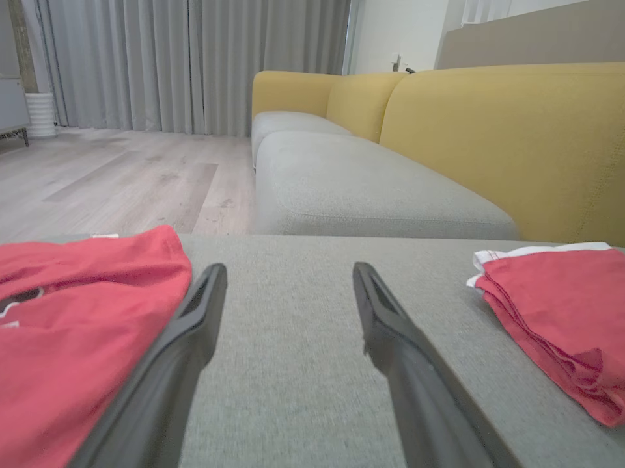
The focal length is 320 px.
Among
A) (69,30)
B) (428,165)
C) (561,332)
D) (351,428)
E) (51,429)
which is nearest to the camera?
(51,429)

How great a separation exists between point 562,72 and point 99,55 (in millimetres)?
3738

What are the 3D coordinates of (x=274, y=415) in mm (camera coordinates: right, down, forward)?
(-22, 107, 179)

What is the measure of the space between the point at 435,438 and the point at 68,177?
2.172 meters

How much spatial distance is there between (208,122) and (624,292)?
12.073 ft

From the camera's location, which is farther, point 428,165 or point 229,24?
point 229,24

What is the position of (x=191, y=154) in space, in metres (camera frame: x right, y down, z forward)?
(-0.957, -0.634, 2.476)

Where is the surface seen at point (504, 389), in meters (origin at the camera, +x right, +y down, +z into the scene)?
(0.129, 0.105, 0.215)

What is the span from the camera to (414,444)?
0.207ft

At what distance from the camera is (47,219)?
117.9 centimetres

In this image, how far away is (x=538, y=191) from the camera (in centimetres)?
75.8

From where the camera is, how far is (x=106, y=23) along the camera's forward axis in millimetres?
2886

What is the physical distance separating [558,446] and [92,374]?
0.268 metres

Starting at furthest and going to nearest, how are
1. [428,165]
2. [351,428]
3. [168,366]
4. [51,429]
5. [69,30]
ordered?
1. [69,30]
2. [428,165]
3. [351,428]
4. [51,429]
5. [168,366]

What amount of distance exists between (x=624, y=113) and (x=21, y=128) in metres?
3.156

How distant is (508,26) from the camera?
1.286 metres

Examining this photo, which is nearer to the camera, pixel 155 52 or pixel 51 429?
pixel 51 429

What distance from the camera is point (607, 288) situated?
0.260 metres

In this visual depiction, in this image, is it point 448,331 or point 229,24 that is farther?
point 229,24

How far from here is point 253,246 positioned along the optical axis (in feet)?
1.260

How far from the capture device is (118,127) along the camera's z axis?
3.267 m

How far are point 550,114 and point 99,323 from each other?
0.926m

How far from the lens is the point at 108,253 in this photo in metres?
0.249
